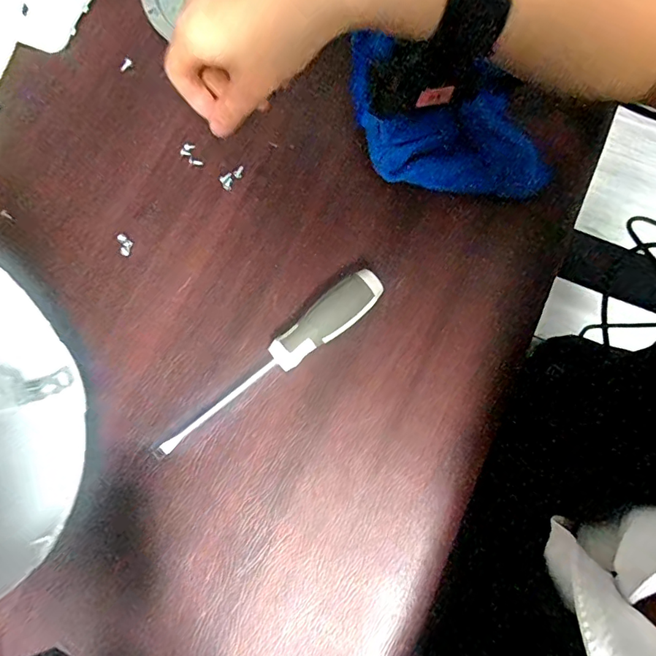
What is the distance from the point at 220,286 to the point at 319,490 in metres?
0.162

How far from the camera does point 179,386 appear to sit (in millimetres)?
334

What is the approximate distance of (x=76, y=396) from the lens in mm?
314

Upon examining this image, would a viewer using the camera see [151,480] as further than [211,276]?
No

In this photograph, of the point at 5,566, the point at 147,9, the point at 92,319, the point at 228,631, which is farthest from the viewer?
the point at 147,9

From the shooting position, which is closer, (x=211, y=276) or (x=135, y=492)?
(x=135, y=492)

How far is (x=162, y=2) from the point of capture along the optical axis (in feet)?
1.364

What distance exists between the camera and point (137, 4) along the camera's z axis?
0.421 meters

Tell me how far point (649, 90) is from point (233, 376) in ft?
1.081

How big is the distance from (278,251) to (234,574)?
223 millimetres

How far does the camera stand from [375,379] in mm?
323

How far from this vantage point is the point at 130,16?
1.376 feet

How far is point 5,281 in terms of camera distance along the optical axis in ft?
0.984

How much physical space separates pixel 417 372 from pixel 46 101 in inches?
15.14

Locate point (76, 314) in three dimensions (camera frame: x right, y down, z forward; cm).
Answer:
(-18.6, -1.0, 35.0)

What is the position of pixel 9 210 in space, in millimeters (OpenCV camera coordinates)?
(-251, -93, 373)

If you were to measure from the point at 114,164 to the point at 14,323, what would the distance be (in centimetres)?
15.5

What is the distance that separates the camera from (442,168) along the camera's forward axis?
34.9 centimetres

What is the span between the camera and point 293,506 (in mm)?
310

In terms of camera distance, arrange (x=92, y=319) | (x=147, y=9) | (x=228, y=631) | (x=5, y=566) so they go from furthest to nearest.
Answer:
(x=147, y=9)
(x=92, y=319)
(x=228, y=631)
(x=5, y=566)

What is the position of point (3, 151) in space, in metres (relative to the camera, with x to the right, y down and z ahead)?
(-0.268, -0.146, 0.391)

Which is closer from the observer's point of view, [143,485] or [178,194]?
[143,485]

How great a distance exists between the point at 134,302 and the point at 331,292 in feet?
0.493
